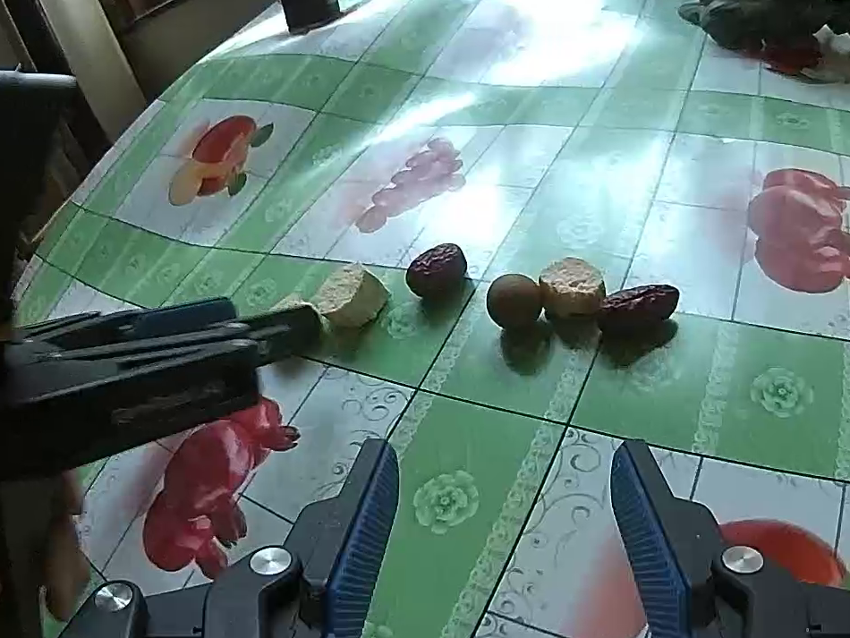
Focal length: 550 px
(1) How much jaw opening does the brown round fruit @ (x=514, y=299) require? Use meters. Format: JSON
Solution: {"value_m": 0.021}
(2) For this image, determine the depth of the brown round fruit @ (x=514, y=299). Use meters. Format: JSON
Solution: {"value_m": 0.209}
